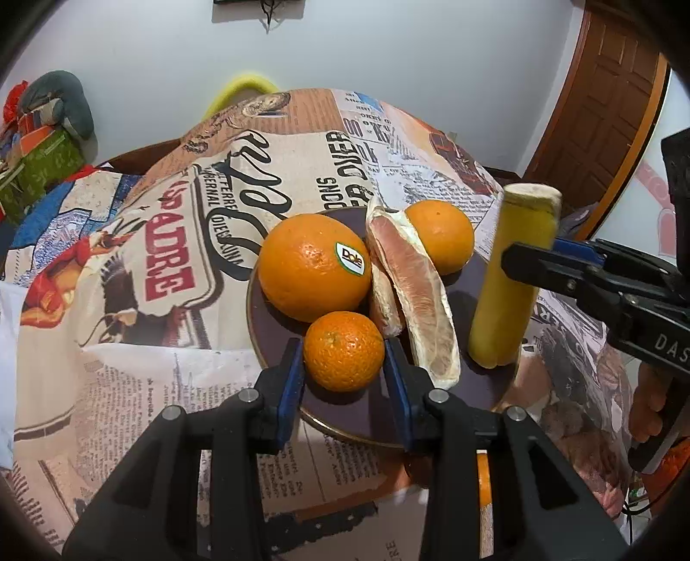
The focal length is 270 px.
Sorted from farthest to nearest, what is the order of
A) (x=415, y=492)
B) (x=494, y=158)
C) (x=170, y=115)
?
(x=494, y=158) → (x=170, y=115) → (x=415, y=492)

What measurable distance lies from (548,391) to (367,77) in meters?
1.463

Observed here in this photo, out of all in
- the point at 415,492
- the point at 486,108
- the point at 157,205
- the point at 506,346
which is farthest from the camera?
the point at 486,108

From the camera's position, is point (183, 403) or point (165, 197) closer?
point (183, 403)

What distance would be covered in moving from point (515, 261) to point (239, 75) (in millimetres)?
1360

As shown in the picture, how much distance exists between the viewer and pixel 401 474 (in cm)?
11.3

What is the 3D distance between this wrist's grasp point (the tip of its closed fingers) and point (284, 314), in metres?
0.041

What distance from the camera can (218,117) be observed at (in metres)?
0.454

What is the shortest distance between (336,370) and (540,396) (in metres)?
0.161

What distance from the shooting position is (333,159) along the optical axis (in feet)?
1.075

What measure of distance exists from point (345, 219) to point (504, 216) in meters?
0.132

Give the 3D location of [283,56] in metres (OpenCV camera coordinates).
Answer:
(-0.294, -1.035, 0.889)

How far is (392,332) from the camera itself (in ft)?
0.444

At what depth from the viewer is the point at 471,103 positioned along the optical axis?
129.7 cm

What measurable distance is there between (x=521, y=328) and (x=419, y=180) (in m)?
0.272

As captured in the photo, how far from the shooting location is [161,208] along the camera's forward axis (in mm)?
198

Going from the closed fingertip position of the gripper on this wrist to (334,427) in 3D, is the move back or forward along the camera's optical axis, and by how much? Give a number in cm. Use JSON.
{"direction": "back", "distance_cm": 1.9}

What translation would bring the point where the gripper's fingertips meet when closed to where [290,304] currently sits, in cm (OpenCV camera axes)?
(-2.9, -2.1, 0.5)

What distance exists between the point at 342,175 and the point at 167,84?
4.079 feet

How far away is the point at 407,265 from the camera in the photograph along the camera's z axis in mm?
151

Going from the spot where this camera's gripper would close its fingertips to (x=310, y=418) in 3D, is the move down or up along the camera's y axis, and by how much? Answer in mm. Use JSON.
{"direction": "down", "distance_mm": 32}

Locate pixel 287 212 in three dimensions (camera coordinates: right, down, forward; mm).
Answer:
(-58, -65, 253)

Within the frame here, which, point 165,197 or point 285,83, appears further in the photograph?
point 285,83

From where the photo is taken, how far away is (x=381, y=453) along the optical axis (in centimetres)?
12.0

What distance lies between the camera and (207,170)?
0.838ft

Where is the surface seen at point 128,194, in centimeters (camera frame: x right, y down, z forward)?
(-38.3, -14.7, 33.3)

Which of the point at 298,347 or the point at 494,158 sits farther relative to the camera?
the point at 494,158
